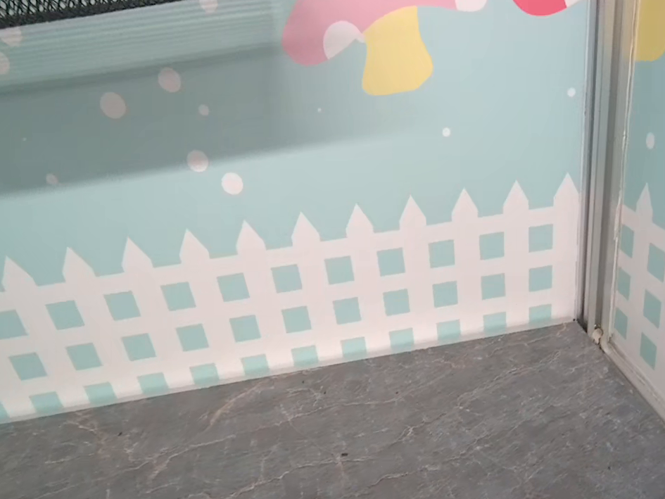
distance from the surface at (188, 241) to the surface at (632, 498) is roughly 0.480 meters
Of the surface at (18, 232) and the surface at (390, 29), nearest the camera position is the surface at (390, 29).
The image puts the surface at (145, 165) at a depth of 0.531 meters.
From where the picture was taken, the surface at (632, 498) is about 0.297 meters away.
